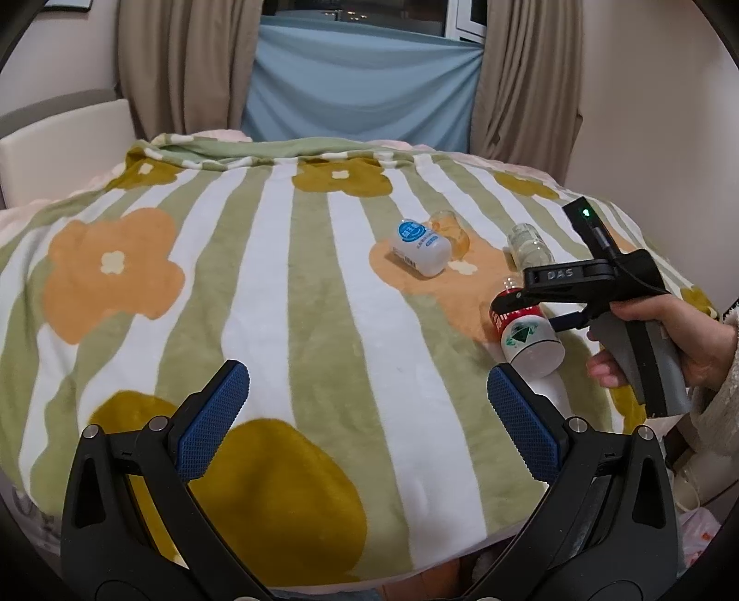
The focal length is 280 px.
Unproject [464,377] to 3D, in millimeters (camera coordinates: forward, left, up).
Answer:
(261, -94, -86)

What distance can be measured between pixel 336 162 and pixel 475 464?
2.414 ft

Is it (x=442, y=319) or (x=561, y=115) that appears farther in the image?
(x=561, y=115)

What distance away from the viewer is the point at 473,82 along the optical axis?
39.87 inches

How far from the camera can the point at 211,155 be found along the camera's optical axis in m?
0.64

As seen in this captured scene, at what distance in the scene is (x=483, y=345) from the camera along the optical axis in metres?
0.29

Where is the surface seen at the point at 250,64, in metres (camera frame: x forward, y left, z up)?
(0.715, 0.424, 0.798)

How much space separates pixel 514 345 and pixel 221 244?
1.337 ft

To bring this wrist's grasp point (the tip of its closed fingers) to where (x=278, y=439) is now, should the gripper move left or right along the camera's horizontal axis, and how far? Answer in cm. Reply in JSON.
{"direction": "left", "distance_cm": 7.0}

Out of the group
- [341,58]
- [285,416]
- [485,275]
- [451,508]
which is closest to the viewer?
[451,508]

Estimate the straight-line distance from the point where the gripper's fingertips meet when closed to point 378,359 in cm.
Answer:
14.0

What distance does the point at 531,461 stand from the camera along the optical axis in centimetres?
6.7

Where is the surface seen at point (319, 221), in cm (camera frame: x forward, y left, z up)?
(47.5, 8.4, 11.6)

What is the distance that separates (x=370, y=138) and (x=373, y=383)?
1.10 metres

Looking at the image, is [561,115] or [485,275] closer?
[485,275]

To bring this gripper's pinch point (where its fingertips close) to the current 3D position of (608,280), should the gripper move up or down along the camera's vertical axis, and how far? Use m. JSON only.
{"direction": "up", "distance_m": 0.042}

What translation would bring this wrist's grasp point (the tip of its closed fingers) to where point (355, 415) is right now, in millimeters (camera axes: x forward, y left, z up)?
(89, 11, -70)

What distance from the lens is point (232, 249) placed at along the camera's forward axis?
1.243 ft

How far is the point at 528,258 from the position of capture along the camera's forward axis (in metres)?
0.38

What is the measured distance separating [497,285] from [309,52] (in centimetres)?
106.2

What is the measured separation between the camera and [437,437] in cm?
21.0

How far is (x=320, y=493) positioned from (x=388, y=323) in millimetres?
189

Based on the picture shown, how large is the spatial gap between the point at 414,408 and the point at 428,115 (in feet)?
4.08

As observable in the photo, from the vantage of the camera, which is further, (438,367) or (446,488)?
(438,367)

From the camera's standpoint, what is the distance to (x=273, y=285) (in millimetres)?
333

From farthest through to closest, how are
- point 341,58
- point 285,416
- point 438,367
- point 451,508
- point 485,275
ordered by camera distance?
point 341,58
point 485,275
point 438,367
point 285,416
point 451,508

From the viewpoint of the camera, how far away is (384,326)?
0.999 feet
